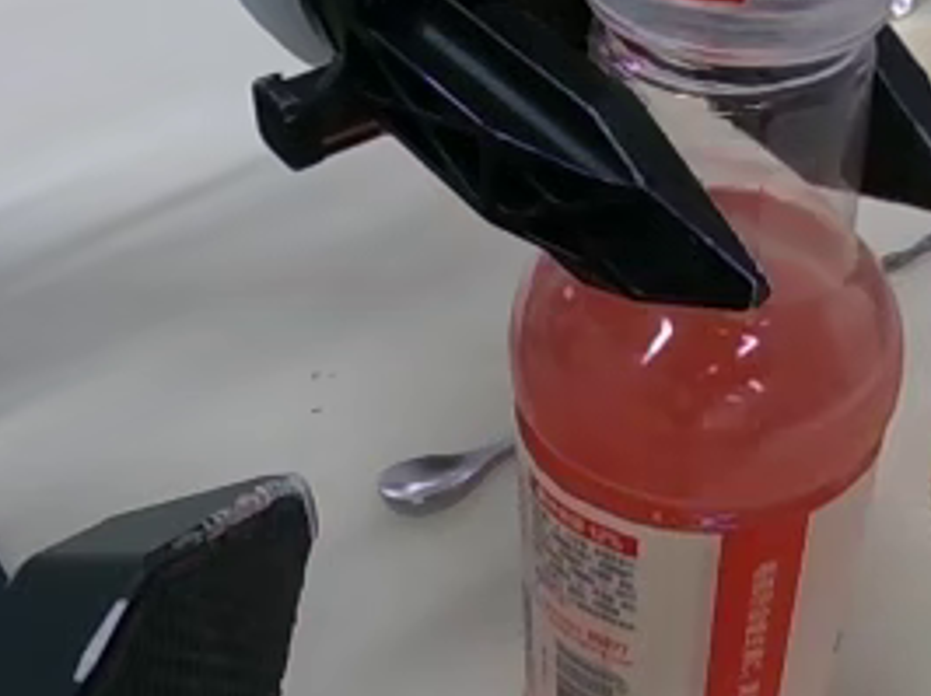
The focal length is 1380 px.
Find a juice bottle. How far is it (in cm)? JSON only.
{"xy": [698, 442], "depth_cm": 19.2}
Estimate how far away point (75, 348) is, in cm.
38.4
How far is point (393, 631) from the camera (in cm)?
31.6
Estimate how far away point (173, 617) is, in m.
0.077
